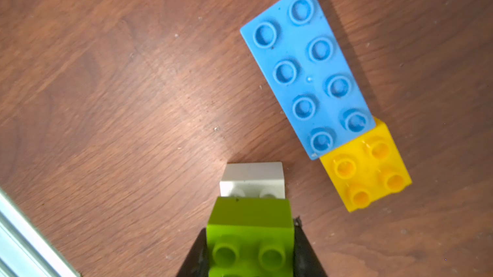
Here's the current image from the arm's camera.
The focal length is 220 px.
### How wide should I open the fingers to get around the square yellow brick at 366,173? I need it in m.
0.031 metres

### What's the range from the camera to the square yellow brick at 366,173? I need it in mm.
99 millimetres

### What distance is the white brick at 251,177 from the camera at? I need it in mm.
107 millimetres

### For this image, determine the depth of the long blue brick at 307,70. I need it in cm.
9.0 centimetres

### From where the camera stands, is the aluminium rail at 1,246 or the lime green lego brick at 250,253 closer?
the lime green lego brick

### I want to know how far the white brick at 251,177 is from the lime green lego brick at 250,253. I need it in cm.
3.3 centimetres

